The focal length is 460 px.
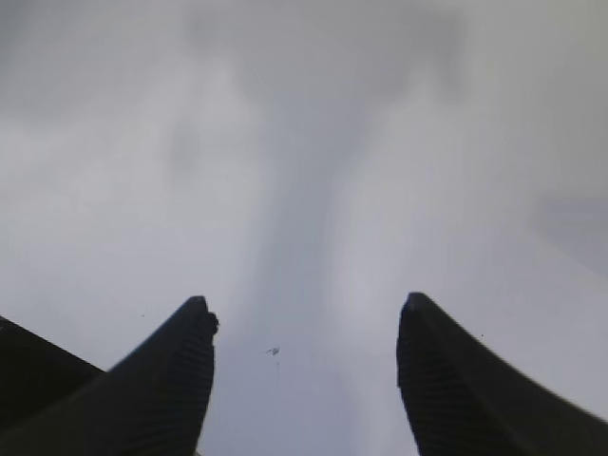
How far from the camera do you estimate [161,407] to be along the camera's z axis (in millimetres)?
81

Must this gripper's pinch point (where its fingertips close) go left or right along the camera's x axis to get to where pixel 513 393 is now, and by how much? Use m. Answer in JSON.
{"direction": "right", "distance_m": 0.034}

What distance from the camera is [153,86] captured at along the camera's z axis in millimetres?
304

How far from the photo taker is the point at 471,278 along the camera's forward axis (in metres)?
0.311

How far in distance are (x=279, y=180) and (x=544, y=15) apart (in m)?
0.193

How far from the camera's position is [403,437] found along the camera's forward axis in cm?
32.7

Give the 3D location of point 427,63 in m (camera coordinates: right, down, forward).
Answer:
(0.077, -0.092, 0.295)

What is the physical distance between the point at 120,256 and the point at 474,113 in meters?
0.253

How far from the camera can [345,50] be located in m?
0.296

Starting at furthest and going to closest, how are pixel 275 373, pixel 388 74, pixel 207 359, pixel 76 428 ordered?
pixel 275 373, pixel 388 74, pixel 207 359, pixel 76 428

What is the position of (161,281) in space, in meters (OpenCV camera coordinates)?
(-0.099, 0.049, 0.321)

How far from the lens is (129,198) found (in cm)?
31.4

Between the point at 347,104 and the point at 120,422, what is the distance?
0.258m

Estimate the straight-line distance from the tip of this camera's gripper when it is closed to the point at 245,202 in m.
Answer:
0.196

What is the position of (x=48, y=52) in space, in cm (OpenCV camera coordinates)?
(-16.6, -10.2, 30.5)

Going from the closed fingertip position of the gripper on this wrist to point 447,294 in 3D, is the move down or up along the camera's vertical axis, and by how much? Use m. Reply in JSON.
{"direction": "down", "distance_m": 0.031}

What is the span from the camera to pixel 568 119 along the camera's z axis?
0.295m

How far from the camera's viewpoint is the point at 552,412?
69 mm

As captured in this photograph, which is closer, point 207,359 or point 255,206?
point 207,359

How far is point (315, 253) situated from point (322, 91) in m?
0.106

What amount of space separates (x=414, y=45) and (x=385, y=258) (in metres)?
0.138

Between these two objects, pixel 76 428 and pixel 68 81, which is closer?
pixel 76 428

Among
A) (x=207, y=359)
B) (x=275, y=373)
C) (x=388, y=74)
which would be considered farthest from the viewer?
(x=275, y=373)

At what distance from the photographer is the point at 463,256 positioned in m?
0.309

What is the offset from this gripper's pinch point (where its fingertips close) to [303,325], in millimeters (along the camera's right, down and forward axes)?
(0, 54, 199)

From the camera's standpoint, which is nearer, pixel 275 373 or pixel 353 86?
pixel 353 86

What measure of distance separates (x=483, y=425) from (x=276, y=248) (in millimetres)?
249
